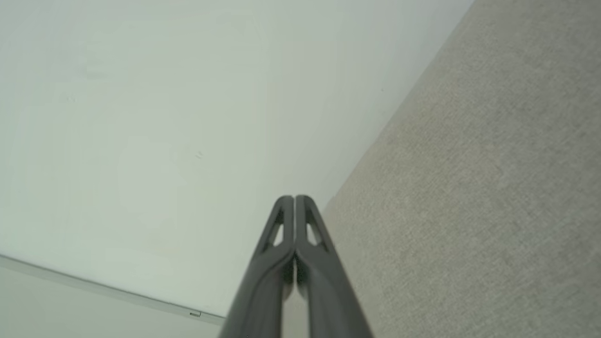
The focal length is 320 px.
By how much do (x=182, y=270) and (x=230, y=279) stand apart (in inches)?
6.06

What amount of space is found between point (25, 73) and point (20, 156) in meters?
0.246

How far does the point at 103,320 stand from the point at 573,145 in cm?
122.5

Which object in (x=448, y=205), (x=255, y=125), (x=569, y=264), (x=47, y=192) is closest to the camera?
(x=569, y=264)

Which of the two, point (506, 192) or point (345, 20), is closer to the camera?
point (506, 192)

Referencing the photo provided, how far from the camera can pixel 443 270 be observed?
0.733 ft

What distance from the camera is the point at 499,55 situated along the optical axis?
265 mm

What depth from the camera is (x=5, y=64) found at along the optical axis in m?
0.641

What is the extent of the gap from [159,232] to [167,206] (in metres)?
0.110

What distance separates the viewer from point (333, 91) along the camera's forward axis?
62.8cm

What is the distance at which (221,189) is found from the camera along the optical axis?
77.7 centimetres

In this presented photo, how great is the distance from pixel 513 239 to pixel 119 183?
848 mm

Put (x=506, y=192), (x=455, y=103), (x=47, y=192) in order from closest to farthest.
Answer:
(x=506, y=192) < (x=455, y=103) < (x=47, y=192)

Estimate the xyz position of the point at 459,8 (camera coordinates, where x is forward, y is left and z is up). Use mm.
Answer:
(539, -267, 269)

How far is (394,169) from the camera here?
34.4 cm

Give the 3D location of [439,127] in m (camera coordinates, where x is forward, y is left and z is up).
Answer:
(0.300, -0.130, 0.039)

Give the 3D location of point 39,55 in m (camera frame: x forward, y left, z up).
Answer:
(0.623, 0.536, 0.235)

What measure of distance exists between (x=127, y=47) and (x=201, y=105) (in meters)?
0.172

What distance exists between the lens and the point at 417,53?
1.917ft

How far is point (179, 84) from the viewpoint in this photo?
636mm

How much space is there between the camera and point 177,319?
3.497 ft

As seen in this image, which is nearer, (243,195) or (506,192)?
(506,192)

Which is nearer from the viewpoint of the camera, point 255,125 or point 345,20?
point 345,20
